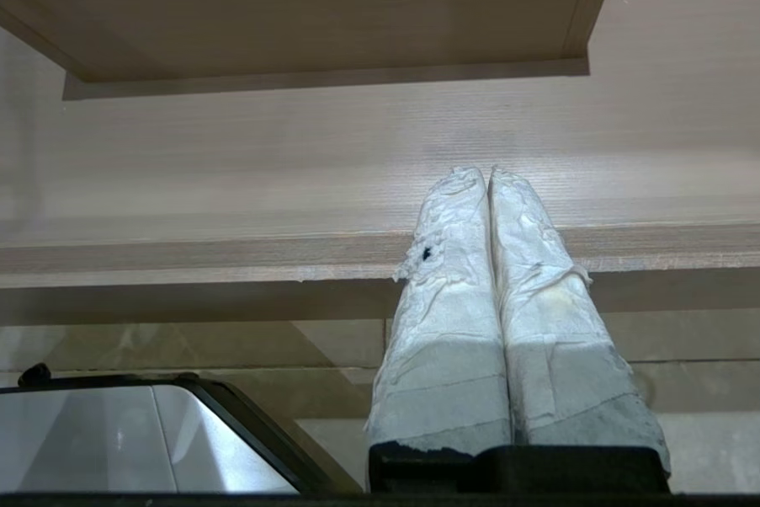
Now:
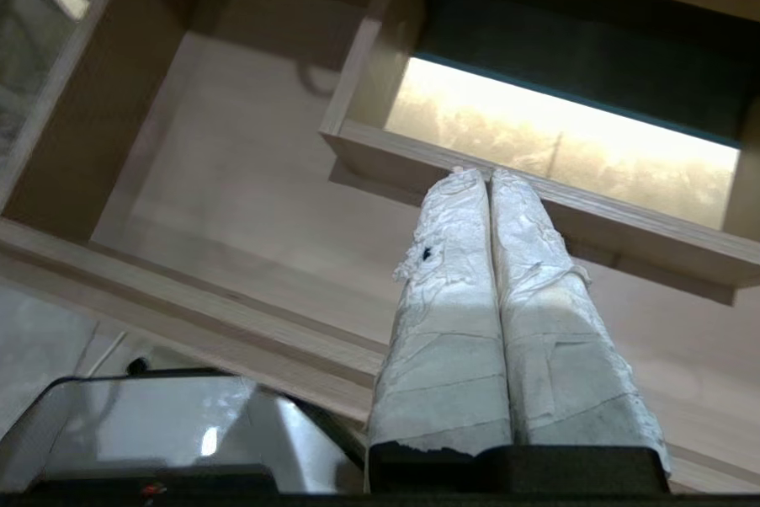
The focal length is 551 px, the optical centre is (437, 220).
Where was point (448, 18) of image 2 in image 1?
out of view
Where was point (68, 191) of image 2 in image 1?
out of view
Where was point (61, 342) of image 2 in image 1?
out of view
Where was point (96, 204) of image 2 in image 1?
out of view
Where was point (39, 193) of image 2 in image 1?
out of view
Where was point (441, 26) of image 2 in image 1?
out of view
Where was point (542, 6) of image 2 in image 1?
out of view
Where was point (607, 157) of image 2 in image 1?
out of view
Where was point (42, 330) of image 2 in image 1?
out of view
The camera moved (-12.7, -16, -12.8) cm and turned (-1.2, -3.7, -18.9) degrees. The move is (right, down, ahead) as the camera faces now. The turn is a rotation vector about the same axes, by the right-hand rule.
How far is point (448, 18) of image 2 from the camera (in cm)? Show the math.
In image 1: out of view, so can't triangulate
Estimated depth: about 66.0 cm
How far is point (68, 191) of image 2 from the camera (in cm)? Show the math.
In image 1: out of view, so can't triangulate
Estimated depth: about 55.2 cm
